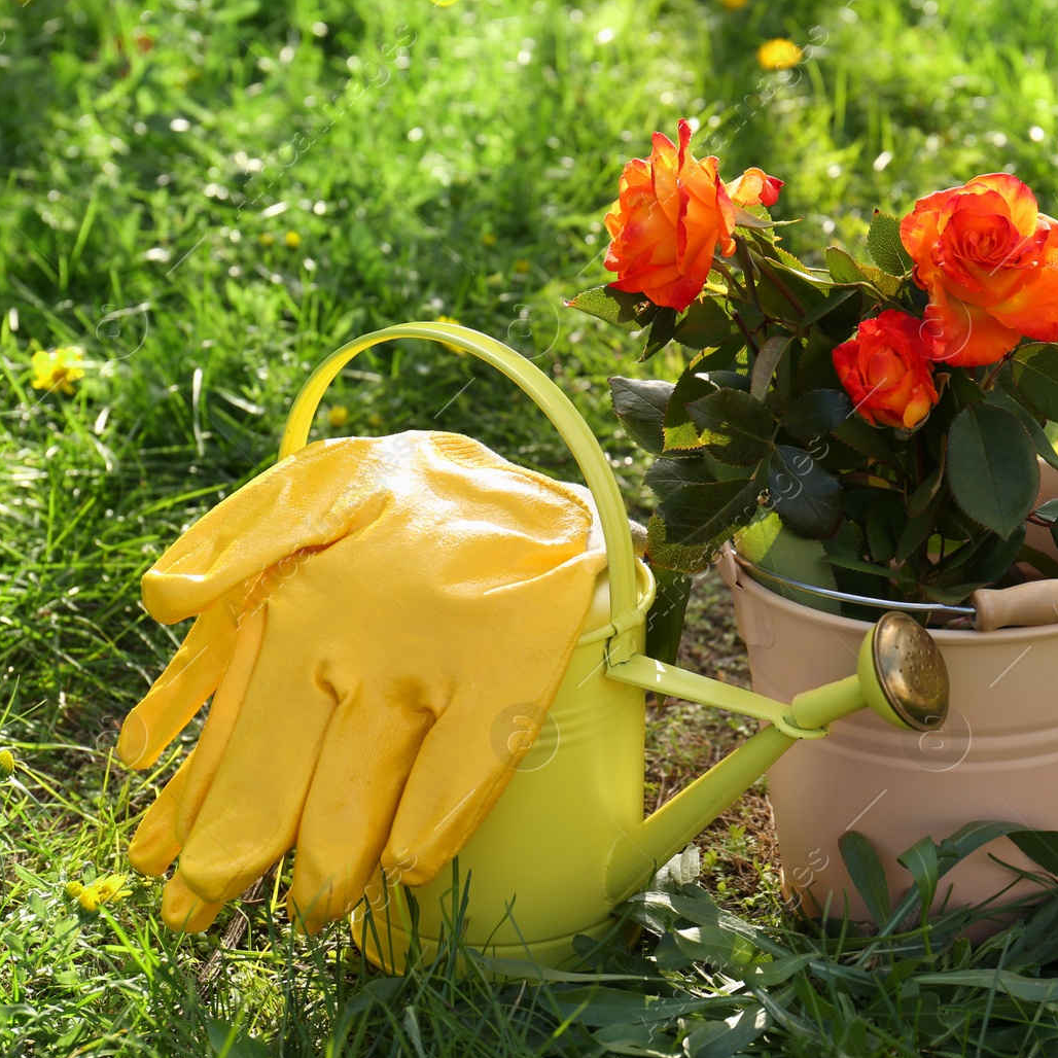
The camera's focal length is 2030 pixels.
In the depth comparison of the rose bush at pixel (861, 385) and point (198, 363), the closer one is the rose bush at pixel (861, 385).
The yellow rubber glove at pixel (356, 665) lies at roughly eighty-seven centimetres from the camera.
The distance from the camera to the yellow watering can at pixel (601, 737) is ninety centimetres.
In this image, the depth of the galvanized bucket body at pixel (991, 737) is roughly eighty-eight centimetres.
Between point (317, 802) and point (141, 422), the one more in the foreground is point (317, 802).
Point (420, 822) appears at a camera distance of eighty-seven centimetres.
